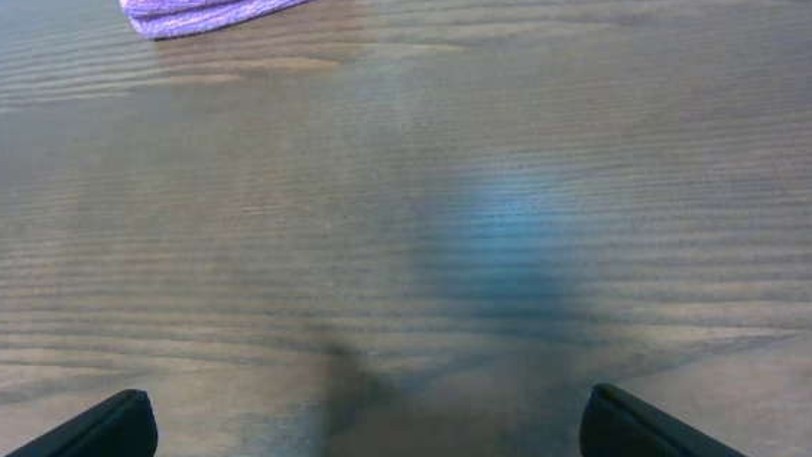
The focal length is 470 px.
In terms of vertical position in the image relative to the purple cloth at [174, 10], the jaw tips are further down.
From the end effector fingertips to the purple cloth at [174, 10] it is 11.9 inches.
